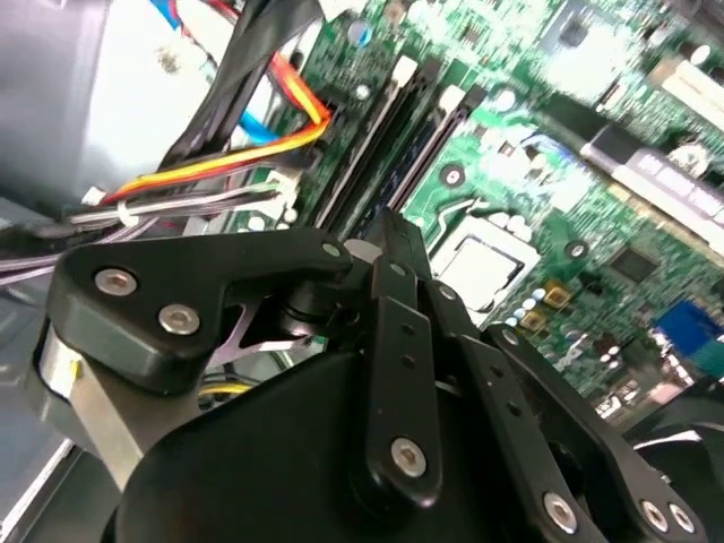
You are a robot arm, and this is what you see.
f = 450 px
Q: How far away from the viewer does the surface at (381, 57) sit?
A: 18.0 cm
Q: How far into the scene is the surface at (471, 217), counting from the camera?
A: 21.1 cm
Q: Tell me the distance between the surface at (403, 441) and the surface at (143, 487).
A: 3.4 cm
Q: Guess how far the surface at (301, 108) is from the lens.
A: 16.0 cm
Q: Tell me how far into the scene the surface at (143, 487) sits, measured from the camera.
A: 5.2 cm
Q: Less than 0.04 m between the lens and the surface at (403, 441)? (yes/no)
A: No
